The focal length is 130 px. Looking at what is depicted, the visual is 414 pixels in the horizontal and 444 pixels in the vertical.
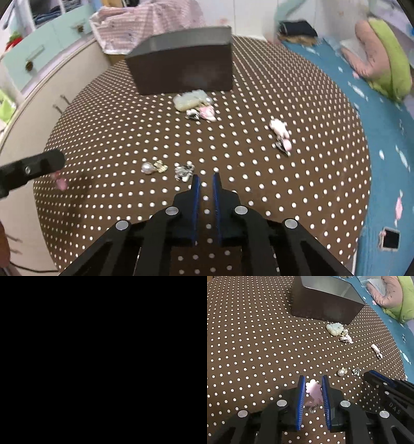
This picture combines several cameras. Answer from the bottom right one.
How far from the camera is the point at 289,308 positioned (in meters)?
0.246

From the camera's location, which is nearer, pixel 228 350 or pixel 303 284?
pixel 228 350

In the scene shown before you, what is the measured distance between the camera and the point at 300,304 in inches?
8.42

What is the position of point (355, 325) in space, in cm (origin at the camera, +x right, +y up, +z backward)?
(11.7, 8.8, -30.6)

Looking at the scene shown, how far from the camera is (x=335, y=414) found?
76mm

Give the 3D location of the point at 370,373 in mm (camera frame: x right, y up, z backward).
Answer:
(106, -25, -213)

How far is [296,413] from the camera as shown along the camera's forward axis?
0.077 meters

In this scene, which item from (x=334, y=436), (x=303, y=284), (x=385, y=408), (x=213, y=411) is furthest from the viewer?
(x=303, y=284)

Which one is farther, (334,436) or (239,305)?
(239,305)

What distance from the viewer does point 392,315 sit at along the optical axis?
1234mm

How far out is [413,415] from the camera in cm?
10.9

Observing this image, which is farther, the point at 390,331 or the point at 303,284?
the point at 390,331

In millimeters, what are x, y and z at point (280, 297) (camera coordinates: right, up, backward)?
(-68, 136, -253)

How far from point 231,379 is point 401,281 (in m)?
1.708

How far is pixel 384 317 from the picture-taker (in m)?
1.143

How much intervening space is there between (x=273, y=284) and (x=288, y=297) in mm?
62

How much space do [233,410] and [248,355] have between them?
0.263ft

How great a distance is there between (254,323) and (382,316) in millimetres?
1308

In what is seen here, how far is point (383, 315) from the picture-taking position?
3.781 feet

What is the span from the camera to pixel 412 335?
1301 mm

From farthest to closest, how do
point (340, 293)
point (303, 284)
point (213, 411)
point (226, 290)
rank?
point (340, 293), point (226, 290), point (303, 284), point (213, 411)

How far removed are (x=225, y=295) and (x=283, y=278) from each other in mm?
169

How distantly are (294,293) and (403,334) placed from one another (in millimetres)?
1469
